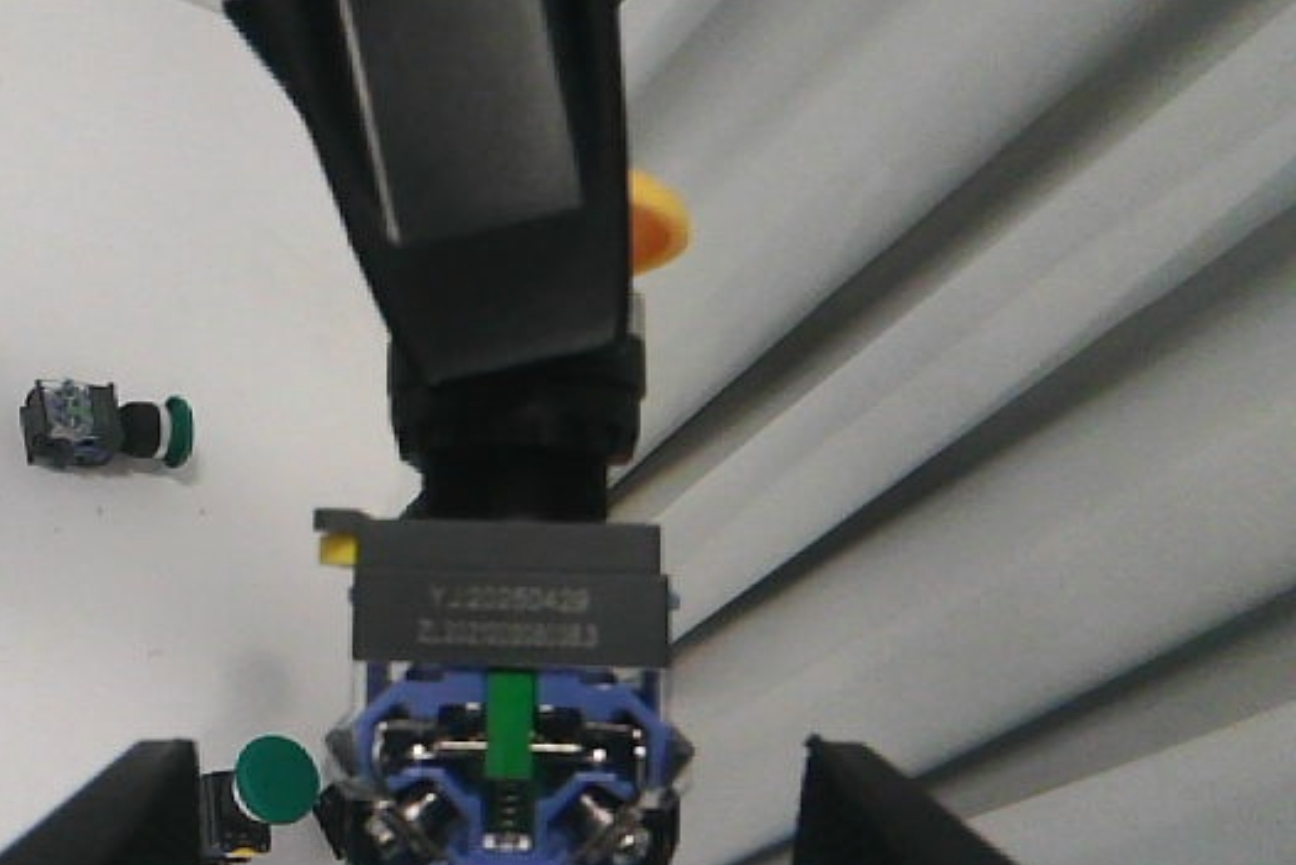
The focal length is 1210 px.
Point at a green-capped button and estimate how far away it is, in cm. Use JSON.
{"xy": [274, 775], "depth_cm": 52.4}
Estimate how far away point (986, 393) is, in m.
0.53
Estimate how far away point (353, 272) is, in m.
0.84
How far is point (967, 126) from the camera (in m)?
0.55
